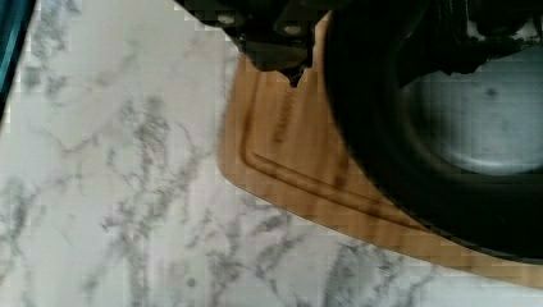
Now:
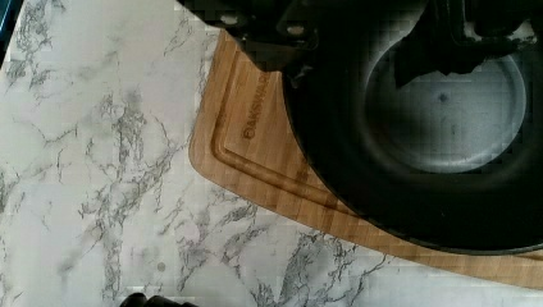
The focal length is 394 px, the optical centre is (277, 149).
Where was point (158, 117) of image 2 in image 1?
[181, 122]
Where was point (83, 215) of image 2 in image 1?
[106, 228]
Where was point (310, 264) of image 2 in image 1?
[351, 277]
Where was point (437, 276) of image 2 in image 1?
[494, 288]
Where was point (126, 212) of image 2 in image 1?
[151, 224]
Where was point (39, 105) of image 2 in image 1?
[56, 114]
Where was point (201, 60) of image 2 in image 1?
[224, 61]
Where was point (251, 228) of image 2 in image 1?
[286, 239]
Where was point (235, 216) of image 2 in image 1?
[267, 226]
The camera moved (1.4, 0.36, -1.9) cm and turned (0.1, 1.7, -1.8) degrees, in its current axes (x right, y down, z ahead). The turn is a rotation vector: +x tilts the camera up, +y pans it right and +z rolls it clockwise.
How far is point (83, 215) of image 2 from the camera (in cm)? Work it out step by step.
Same point in image 1: (106, 228)
Lens distortion: small
Corrected for the turn = (106, 228) rotated by (-0.1, -1.7, 1.8) degrees = (89, 224)
Shift in y = 224 - 215 = 9 px, too small to triangulate
Depth: about 31.0 cm
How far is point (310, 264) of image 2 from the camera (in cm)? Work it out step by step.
Same point in image 1: (351, 277)
Lens distortion: small
Corrected for the turn = (351, 277) rotated by (-0.1, -1.7, 1.8) degrees = (335, 279)
Shift in x = 335 - 310 = 25 px
Pixels from centre = 335 - 277 = 58 px
Depth = (focal length * move right - pixels from centre * move ahead) / shift = (394 * 1.4 - 58 * (-1.9)) / 25 = (551.6 - (-110.2)) / 25 = 661.8 / 25 = 26.5 cm
